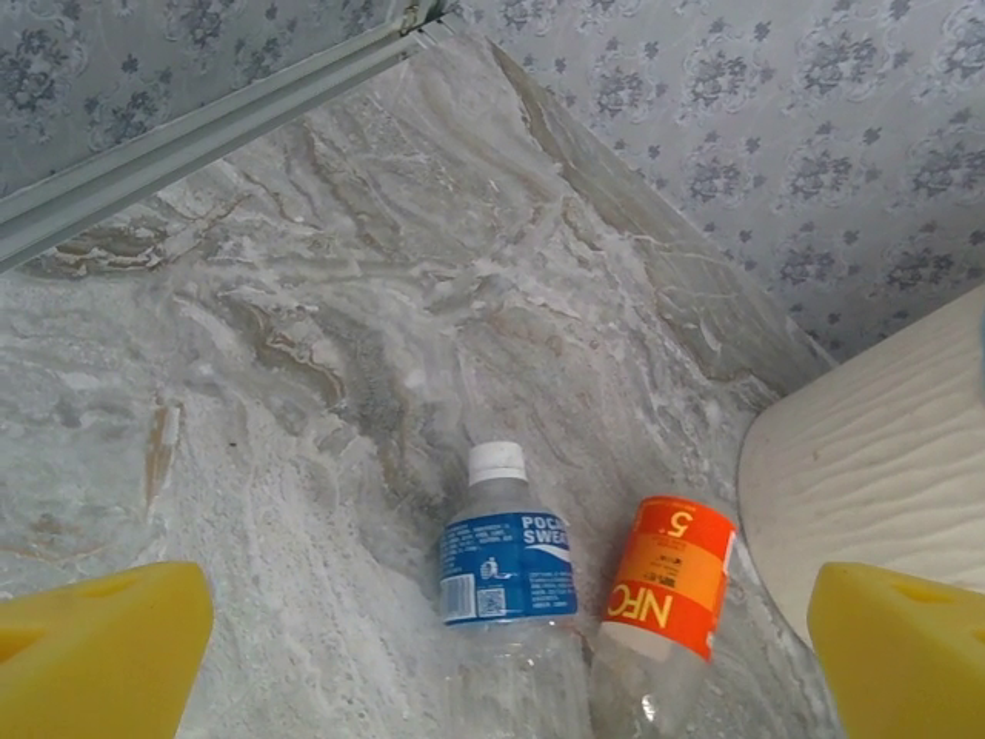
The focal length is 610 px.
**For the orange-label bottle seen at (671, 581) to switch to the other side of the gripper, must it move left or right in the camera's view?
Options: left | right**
left

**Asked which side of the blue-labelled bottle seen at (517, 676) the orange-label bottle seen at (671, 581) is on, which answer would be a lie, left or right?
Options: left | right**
left

